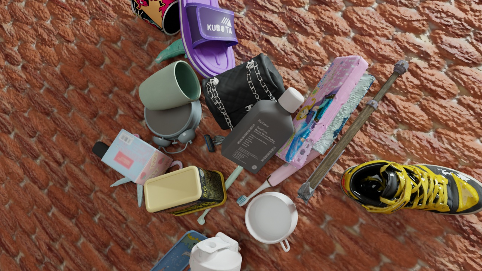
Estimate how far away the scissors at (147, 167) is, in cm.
76.6
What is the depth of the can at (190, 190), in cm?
68.7
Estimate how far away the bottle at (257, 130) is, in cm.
63.6
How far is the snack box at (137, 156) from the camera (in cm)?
71.6
